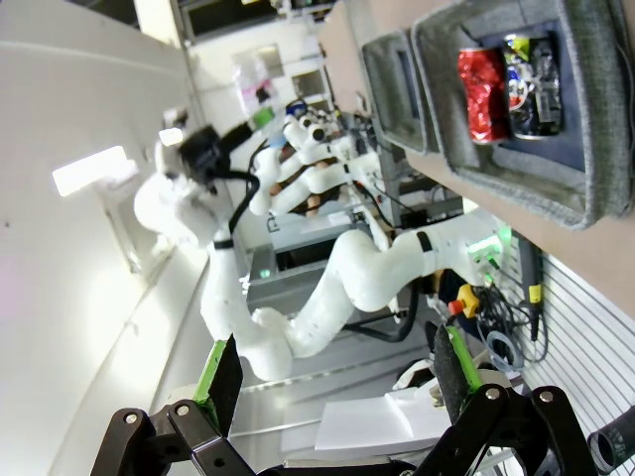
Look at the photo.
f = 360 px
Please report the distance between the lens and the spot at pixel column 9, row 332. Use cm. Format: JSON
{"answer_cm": 118.3}
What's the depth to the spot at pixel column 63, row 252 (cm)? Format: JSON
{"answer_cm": 171.0}
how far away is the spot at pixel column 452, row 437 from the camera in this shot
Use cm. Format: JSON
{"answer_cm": 8.0}
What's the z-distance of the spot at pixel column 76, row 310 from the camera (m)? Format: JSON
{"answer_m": 1.713}
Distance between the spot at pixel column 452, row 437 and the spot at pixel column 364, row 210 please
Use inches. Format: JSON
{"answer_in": 83.4}
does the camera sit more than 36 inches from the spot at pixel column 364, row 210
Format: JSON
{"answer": true}
